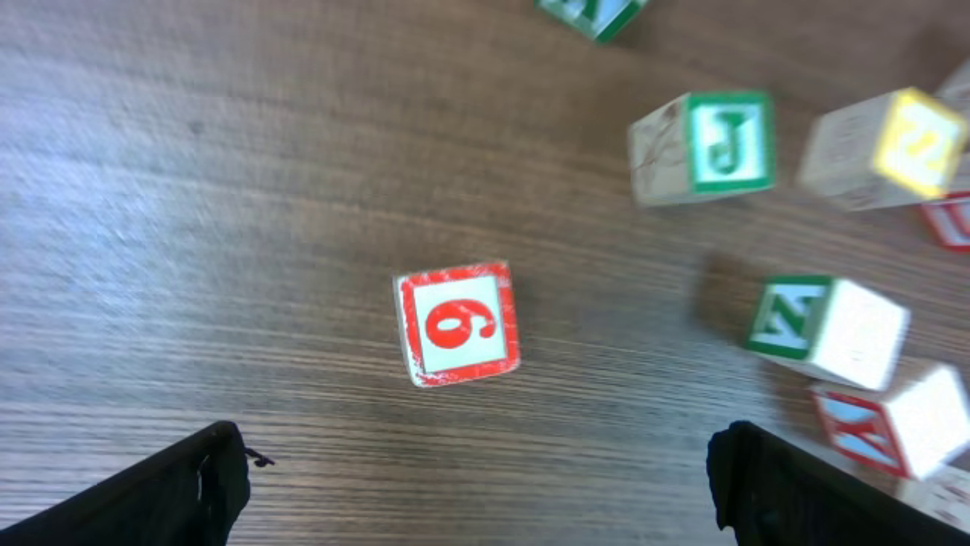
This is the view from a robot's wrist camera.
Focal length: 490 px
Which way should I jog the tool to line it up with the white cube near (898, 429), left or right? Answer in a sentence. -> Horizontally, the white cube near (898, 429) is offset from the gripper to the right.
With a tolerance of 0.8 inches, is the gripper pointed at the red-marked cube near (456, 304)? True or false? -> true
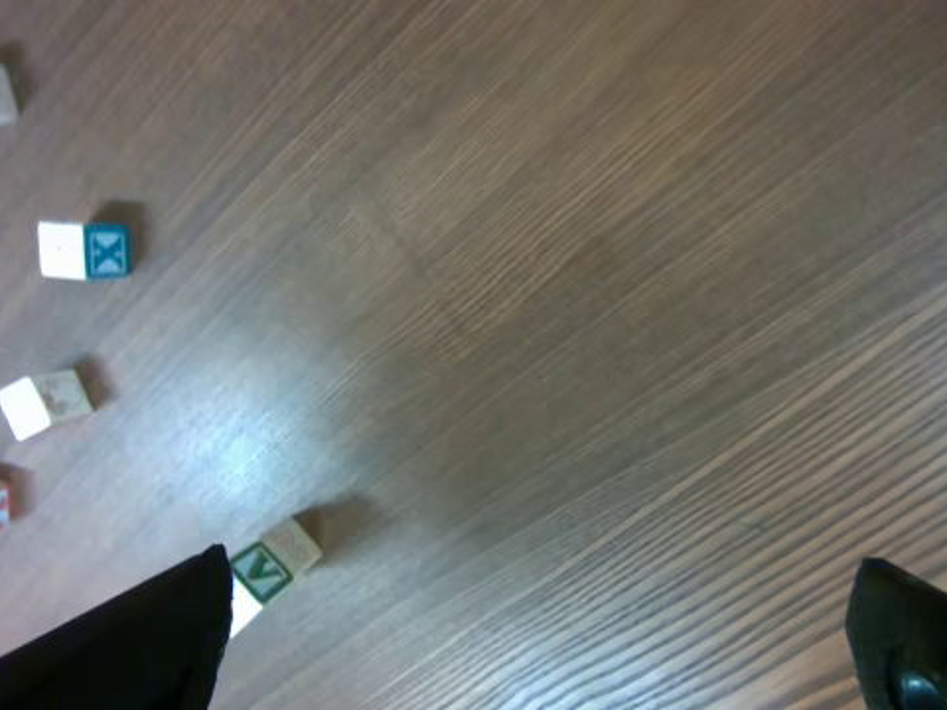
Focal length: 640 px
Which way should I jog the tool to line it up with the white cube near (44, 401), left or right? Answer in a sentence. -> Horizontally, the white cube near (44, 401) is offset from the gripper to the left.
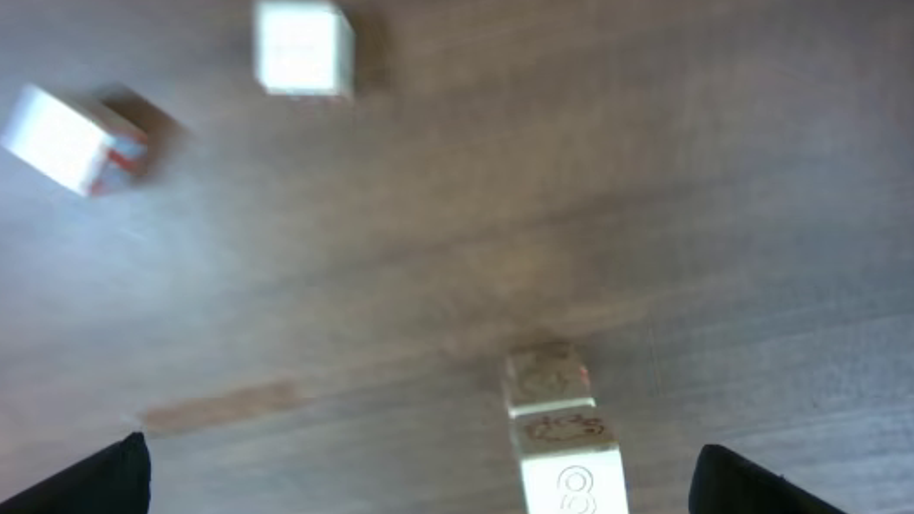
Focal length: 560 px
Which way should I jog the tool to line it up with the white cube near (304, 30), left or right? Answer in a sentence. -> Horizontally, the white cube near (304, 30) is offset from the gripper to the left.
